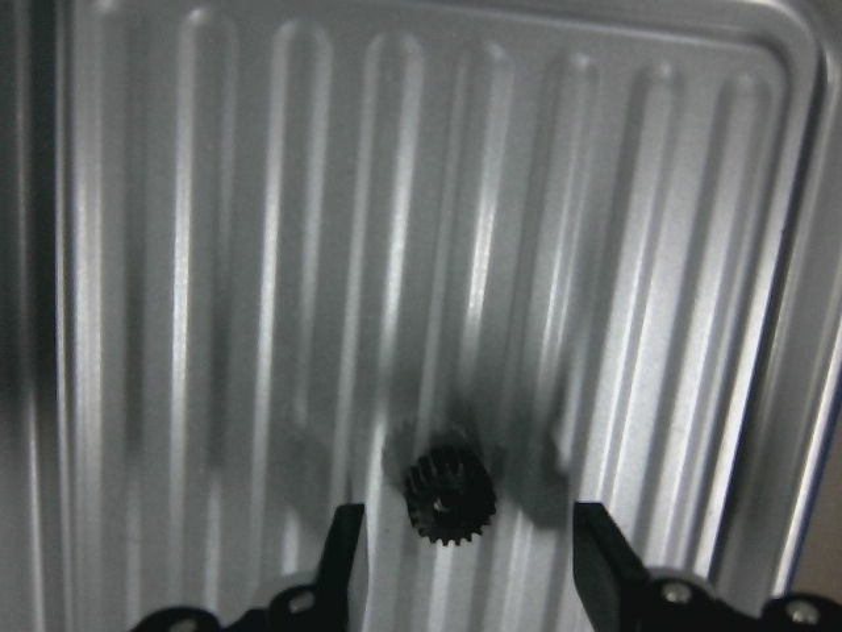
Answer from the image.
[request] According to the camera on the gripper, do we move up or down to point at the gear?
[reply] up
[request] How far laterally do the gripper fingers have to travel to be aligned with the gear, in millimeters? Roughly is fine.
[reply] left 6
